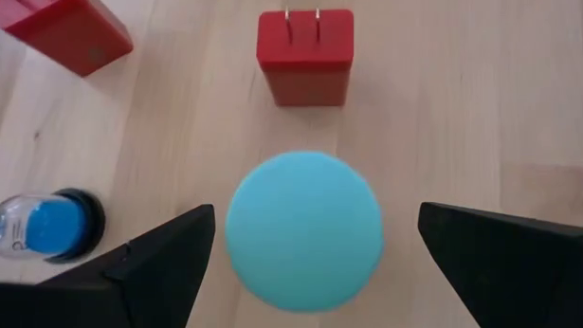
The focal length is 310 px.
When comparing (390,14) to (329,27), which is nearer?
(329,27)

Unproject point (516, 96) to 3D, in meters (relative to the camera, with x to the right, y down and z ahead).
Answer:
(0.133, -0.040, 0.180)

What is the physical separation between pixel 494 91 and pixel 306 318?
17.2 cm

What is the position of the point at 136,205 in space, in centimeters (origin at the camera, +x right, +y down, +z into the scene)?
(-9.7, 2.6, 19.2)

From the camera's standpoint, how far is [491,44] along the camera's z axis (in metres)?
0.19

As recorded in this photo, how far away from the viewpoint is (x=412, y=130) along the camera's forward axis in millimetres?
183

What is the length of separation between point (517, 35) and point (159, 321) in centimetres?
23.7

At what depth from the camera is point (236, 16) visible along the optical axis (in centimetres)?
21.4

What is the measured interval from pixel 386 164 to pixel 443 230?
91 mm

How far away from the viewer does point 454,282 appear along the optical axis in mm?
89

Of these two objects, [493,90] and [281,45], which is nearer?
[281,45]

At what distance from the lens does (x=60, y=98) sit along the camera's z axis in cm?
21.5

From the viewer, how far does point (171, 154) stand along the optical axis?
0.20 metres

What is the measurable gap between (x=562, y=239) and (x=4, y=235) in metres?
0.22

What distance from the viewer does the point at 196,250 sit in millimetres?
91

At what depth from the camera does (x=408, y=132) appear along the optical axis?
0.601ft

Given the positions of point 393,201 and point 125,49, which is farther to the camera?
point 125,49

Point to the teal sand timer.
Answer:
(304, 229)
